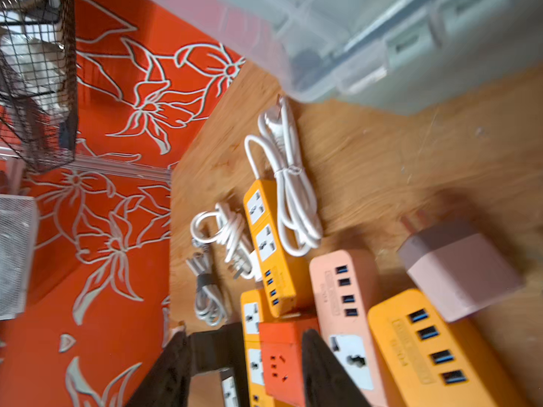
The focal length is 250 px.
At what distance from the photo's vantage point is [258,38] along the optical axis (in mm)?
132

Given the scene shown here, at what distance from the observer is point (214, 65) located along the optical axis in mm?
496

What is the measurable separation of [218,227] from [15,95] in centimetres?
35.1

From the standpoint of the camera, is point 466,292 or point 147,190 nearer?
point 466,292

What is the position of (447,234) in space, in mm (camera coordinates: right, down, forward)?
(104, 17, 162)

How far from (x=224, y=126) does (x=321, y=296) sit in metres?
0.392

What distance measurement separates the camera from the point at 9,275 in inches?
19.89

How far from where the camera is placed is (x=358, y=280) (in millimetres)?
208

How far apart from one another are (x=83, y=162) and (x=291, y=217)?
0.777 meters

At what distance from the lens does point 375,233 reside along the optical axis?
23.1cm

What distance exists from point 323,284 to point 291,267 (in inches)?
1.96

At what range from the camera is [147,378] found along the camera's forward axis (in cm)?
7.0

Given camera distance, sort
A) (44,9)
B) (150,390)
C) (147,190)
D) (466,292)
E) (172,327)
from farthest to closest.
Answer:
(147,190)
(172,327)
(44,9)
(466,292)
(150,390)

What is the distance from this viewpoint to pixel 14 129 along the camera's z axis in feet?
1.743

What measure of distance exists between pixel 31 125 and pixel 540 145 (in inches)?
32.39

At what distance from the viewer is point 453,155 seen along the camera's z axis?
0.625ft

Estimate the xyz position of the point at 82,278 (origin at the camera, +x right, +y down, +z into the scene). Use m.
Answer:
(-0.545, 0.202, 0.663)

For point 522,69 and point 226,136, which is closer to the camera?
point 522,69

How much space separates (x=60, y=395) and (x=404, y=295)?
0.830 meters

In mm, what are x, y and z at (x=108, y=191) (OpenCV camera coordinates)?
(-537, -36, 765)

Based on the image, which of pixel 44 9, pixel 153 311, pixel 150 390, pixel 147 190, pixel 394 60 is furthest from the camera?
pixel 147 190

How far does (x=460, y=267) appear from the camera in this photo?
0.151 meters

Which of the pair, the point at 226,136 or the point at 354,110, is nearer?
the point at 354,110
